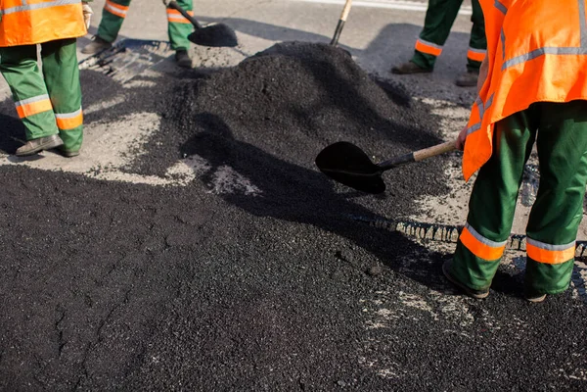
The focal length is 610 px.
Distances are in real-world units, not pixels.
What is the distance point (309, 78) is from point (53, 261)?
2471 mm

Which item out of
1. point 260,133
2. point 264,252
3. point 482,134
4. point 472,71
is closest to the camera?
point 482,134

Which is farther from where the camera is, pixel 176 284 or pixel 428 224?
pixel 428 224

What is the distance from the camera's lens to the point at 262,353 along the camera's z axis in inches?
106

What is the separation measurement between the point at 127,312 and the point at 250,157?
1693mm

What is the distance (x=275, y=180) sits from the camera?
409cm

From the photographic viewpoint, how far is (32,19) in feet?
12.3

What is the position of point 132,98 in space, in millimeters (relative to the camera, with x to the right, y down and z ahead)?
(-1367, -827, 5176)

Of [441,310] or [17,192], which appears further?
[17,192]

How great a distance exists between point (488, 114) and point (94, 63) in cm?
437

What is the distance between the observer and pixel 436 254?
343 cm

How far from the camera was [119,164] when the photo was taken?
4266mm

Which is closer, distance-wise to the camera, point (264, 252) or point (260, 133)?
point (264, 252)

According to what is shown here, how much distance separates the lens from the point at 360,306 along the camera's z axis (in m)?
3.03

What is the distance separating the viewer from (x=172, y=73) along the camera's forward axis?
226 inches

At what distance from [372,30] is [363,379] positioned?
5193 millimetres

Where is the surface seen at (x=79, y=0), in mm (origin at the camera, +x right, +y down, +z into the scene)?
(-1392, -1271, 3967)

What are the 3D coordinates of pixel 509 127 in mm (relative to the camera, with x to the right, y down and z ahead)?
(941, -296, 2656)

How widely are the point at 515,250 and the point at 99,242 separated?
7.70 feet

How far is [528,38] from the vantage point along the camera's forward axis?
97.7 inches

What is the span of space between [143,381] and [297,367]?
66cm

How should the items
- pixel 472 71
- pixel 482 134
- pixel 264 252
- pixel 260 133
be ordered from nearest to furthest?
pixel 482 134, pixel 264 252, pixel 260 133, pixel 472 71

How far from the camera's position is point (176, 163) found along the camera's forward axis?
429cm
